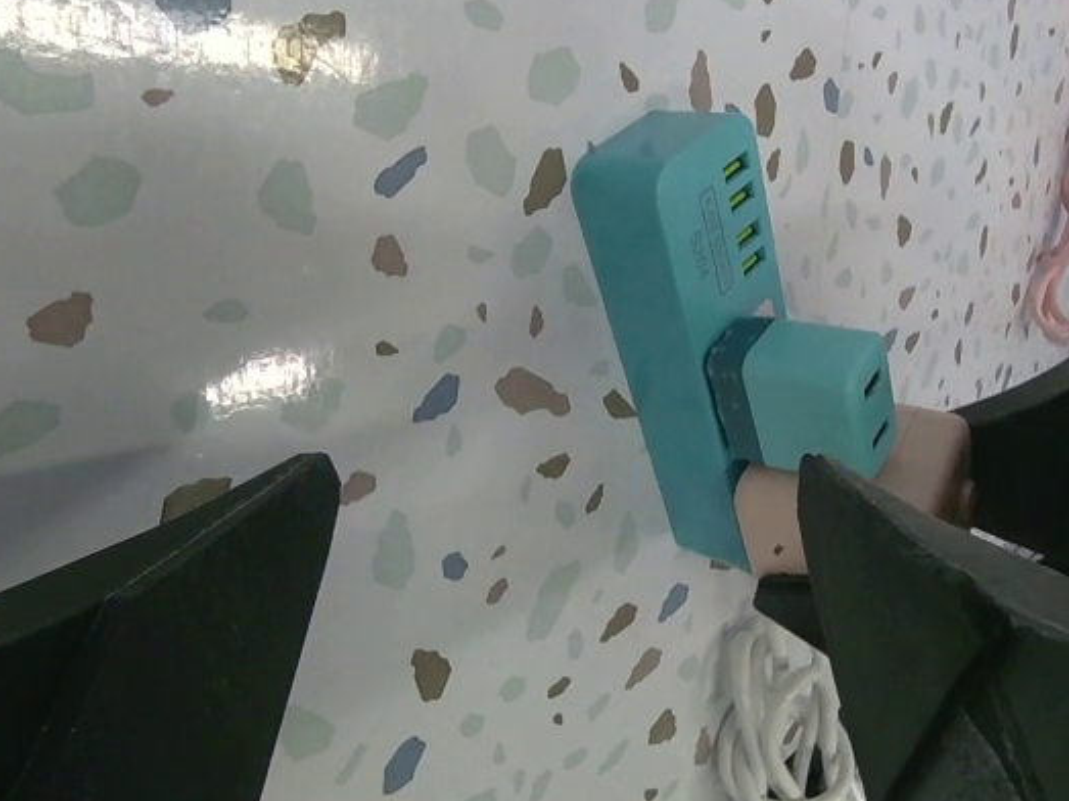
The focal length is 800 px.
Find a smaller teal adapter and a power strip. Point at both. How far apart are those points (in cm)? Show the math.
Smaller teal adapter: at (802, 387), depth ≈ 21.3 cm
Power strip: at (669, 197), depth ≈ 21.0 cm
Gap in the image plane ≈ 6.2 cm
Depth gap = 21.3 − 21.0 = 0.3 cm
Total distance = √(gap in the image plane² + depth gap²) = √(6.2² + 0.3²) = 6.2 cm
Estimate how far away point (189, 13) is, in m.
0.145
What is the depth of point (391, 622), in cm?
20.6
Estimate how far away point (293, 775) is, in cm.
19.2
